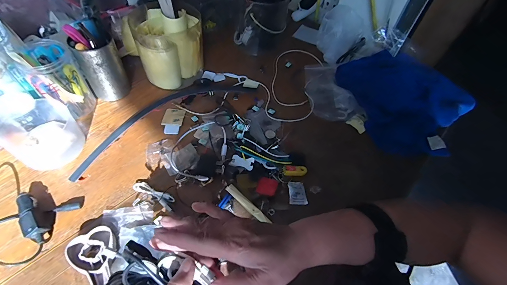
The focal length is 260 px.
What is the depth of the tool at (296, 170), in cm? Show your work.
Edges: (282, 170), (307, 171)
Physical span across the line of sight ~ 4.2 cm
Span in the image = sqrt((307 - 282)**2 + (171 - 170)**2) = 25 px
Depth = focal length * physical span / span in the image = 260 * 4.2 / 25 = 43.7 cm
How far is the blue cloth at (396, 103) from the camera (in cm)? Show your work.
Edges: (339, 65), (448, 126)
Physical span across the line of sight ~ 25.0 cm
Span in the image = sqrt((448 - 339)**2 + (126 - 65)**2) = 125 px
Depth = focal length * physical span / span in the image = 260 * 25.0 / 125 = 52.0 cm
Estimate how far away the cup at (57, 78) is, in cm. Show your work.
Edges: (31, 41), (82, 117)
Physical span across the line of sight ~ 15.3 cm
Span in the image = sqrt((82 - 31)**2 + (117 - 41)**2) = 92 px
Depth = focal length * physical span / span in the image = 260 * 15.3 / 92 = 43.2 cm
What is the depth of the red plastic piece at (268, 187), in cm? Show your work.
Edges: (257, 183), (277, 188)
Physical span across the line of sight ~ 3.3 cm
Span in the image = sqrt((277 - 257)**2 + (188 - 183)**2) = 21 px
Depth = focal length * physical span / span in the image = 260 * 3.3 / 21 = 40.9 cm
